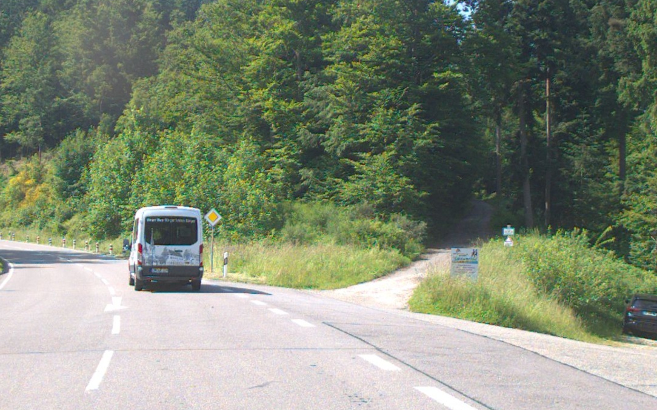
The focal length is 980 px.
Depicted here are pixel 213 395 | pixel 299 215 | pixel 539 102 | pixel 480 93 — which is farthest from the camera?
pixel 539 102

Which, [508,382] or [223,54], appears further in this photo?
[223,54]

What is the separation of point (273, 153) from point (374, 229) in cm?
1976

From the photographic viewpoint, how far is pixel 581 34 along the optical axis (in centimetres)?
7560

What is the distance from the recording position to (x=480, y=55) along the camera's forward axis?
215 ft

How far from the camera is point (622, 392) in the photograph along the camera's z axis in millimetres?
11113

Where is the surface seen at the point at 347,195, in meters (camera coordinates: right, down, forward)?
(1.23, -0.61, 63.94)

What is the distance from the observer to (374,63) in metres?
63.8

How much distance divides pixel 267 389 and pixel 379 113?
49913 millimetres

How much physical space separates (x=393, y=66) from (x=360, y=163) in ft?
21.4

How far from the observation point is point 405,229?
53217mm

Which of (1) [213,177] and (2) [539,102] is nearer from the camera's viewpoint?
(1) [213,177]

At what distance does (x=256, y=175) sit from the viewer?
57.4 metres

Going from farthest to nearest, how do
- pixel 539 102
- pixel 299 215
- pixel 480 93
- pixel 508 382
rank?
pixel 539 102 > pixel 480 93 > pixel 299 215 > pixel 508 382

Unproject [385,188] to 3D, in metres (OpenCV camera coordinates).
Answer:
(3.50, -0.99, 60.16)

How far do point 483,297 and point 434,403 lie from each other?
19.7m

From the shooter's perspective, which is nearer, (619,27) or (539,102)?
(619,27)

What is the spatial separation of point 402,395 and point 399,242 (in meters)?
43.1

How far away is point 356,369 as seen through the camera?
11.9 meters

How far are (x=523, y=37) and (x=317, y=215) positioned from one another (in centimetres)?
2549

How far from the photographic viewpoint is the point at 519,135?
74010 millimetres

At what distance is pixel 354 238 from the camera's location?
51670 mm

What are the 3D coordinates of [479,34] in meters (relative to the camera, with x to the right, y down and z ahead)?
(9.59, -10.31, 63.23)
